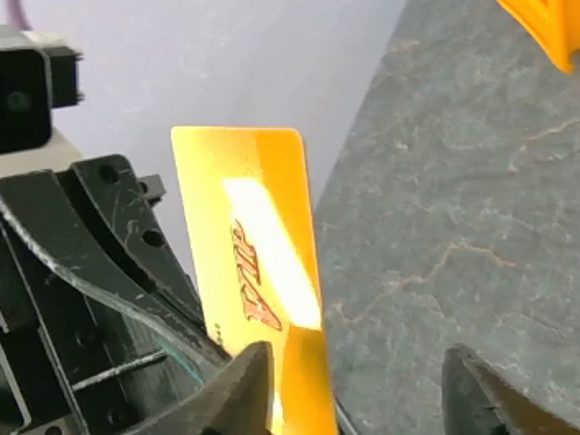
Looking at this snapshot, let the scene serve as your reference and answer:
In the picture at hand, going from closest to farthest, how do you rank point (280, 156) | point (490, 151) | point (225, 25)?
1. point (280, 156)
2. point (490, 151)
3. point (225, 25)

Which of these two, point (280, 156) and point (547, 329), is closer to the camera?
point (280, 156)

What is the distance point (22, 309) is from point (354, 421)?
35.3 cm

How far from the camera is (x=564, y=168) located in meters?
0.404

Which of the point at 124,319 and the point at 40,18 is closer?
the point at 124,319

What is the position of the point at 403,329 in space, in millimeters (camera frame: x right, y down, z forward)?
(91, 90, 506)

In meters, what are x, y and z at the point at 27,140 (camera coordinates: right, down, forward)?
(-0.101, -0.029, 0.266)

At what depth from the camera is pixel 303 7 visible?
0.748 metres

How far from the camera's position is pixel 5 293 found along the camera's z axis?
0.760ft

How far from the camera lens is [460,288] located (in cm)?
45.7

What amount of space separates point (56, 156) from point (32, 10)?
471mm

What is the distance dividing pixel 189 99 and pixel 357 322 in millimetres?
328

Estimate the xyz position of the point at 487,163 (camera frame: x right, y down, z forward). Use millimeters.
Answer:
(150, -41, 481)

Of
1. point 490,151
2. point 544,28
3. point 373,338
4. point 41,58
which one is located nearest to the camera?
point 41,58

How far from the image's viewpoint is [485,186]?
0.471 meters

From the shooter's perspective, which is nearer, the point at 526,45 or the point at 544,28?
the point at 544,28

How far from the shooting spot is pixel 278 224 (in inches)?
5.91

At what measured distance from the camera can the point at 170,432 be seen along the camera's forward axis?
95 millimetres

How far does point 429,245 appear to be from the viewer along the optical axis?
0.513 metres

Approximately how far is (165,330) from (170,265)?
3.7cm

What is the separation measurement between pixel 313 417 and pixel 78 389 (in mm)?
101

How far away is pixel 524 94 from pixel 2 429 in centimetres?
39.9

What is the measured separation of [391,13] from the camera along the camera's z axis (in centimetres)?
73.4
